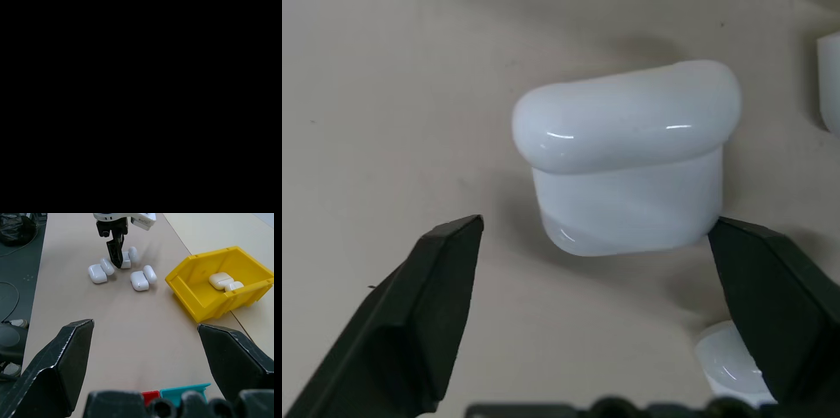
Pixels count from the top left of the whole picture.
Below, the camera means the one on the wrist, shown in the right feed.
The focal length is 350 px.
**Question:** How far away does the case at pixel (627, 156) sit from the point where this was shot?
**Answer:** 7.4 cm

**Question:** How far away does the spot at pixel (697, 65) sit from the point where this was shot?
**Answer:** 7.0 cm

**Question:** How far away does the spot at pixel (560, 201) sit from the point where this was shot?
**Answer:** 8.7 cm

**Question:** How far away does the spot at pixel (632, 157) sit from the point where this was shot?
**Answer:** 7.4 cm

